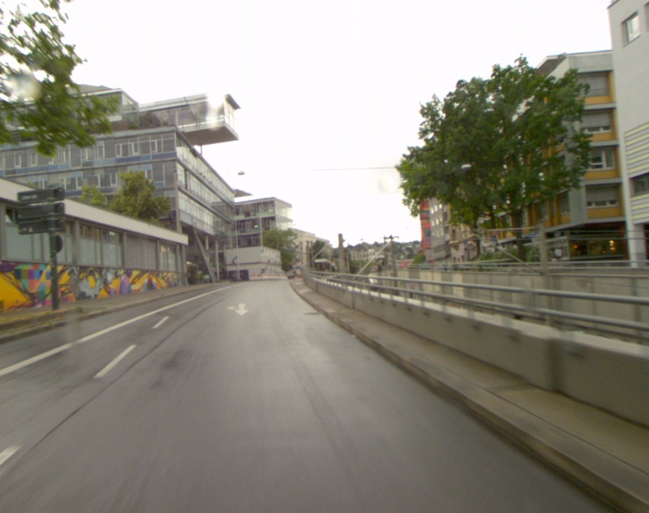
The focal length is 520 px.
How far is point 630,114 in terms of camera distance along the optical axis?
35784mm

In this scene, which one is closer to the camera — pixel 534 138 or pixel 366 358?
pixel 366 358

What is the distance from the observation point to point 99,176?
60110mm

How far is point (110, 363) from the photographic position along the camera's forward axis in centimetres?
877

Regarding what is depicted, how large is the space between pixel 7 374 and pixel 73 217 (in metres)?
19.8

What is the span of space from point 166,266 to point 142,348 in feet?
103

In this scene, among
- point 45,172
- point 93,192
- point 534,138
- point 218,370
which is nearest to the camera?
point 218,370

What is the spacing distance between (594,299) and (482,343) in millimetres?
13438

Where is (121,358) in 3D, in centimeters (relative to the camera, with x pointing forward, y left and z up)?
(909, 386, -192)

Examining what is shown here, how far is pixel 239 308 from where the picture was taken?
62.3 ft

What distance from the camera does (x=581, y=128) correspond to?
163 ft

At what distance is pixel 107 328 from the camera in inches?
547

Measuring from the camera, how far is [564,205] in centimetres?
5426

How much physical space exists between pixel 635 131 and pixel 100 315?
110ft

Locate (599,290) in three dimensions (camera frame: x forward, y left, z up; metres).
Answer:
(18.52, -8.63, -1.13)

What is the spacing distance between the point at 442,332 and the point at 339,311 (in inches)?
309

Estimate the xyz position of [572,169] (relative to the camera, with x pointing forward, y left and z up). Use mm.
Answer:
(50889, -21450, 7725)

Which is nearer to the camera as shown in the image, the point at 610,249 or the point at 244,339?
the point at 244,339

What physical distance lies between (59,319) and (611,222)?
47421mm

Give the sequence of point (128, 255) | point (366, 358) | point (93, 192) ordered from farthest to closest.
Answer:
point (93, 192)
point (128, 255)
point (366, 358)

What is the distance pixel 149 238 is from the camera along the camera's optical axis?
3659cm

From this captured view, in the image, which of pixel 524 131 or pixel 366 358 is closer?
pixel 366 358

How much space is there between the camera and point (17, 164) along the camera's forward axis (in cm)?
5984
